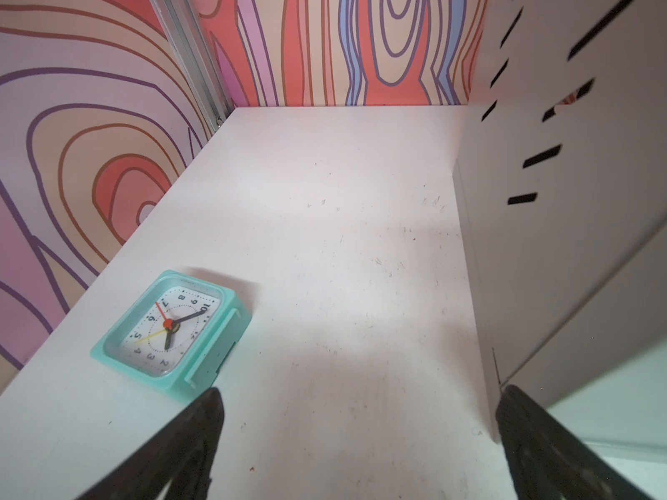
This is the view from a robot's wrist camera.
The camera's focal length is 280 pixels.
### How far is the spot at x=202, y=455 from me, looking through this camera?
around 8.9 cm

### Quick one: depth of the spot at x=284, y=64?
around 40.2 cm

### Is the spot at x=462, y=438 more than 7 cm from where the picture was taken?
yes

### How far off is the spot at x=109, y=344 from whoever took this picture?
around 17.4 cm

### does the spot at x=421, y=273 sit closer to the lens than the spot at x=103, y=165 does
yes

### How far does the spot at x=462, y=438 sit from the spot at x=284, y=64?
around 44.8 cm

